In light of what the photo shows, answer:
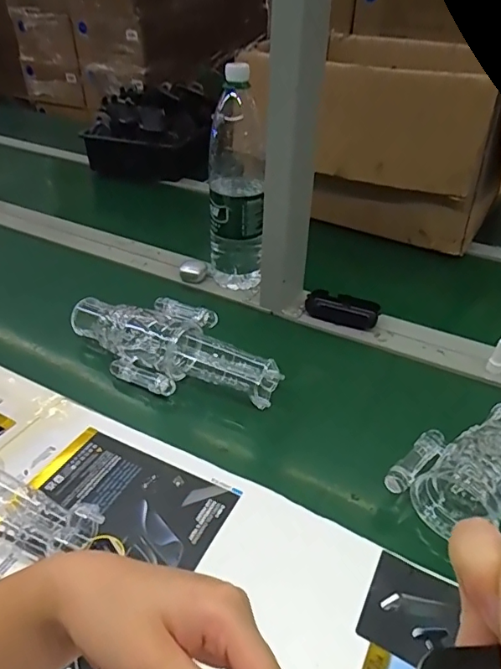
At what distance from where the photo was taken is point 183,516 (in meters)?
0.465

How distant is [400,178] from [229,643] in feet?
2.602

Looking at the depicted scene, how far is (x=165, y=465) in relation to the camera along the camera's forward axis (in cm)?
51.4

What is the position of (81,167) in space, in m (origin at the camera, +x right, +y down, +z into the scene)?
(-0.611, -0.605, 1.775)

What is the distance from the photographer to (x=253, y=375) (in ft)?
2.018

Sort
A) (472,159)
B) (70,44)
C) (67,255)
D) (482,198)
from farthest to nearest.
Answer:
1. (70,44)
2. (67,255)
3. (482,198)
4. (472,159)

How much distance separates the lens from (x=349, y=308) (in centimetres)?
75.6

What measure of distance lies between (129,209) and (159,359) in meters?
0.833

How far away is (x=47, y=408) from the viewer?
23.09 inches

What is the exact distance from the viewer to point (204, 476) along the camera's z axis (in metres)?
0.500

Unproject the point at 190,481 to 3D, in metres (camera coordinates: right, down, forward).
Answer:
(-0.061, 0.149, 0.496)

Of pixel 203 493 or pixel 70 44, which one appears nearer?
pixel 203 493

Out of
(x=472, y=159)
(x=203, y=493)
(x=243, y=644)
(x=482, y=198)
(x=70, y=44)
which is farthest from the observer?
(x=70, y=44)

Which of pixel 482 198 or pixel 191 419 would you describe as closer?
pixel 191 419

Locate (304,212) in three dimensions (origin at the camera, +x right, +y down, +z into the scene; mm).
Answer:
(76, -172, 693)

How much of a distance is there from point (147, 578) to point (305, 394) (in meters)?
0.391

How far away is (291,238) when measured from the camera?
0.678 meters

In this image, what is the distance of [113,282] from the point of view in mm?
998

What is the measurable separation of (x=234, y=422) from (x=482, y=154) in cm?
59.3

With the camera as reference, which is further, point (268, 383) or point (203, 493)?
point (268, 383)

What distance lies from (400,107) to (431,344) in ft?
1.261

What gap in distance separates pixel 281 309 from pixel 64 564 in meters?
0.549

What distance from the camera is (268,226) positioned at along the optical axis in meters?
0.678
